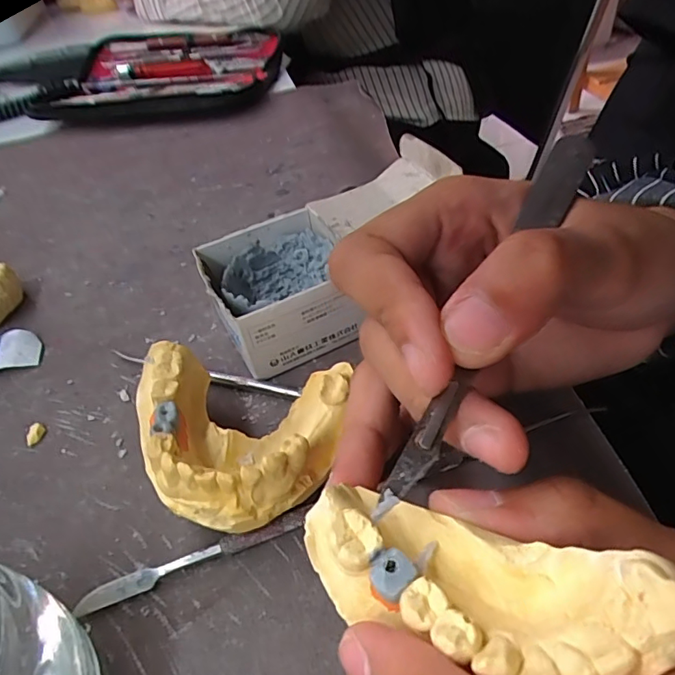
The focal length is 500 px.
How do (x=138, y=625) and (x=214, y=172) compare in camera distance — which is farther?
(x=214, y=172)

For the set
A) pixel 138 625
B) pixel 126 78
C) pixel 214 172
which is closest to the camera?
pixel 138 625

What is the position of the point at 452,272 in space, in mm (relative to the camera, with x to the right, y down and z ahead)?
(34, -19, 148)

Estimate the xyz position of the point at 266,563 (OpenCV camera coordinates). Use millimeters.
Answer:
(-21, 68, 150)

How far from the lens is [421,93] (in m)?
0.79

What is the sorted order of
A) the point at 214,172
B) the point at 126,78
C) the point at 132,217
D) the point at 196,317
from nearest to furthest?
the point at 196,317 < the point at 132,217 < the point at 214,172 < the point at 126,78

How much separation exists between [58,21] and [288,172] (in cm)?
74.4

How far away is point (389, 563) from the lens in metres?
0.09

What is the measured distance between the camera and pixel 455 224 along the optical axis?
14.1 centimetres

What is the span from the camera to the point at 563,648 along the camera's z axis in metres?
0.07

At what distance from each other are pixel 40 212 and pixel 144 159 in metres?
0.08

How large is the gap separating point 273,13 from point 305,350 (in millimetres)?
529

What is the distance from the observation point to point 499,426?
10.1cm

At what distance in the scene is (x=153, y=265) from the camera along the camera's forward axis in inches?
10.50

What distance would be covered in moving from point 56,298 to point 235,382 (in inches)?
4.88

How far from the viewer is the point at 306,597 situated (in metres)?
0.14

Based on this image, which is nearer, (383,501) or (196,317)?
(383,501)

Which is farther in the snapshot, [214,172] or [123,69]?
[123,69]

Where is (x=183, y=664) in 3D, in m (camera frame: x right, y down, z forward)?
(-0.041, 0.087, 0.134)

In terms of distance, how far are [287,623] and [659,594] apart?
102mm

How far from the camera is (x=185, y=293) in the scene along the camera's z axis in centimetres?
24.7

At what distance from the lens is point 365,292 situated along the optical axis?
0.402 ft

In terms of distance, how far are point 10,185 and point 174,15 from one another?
0.41 meters
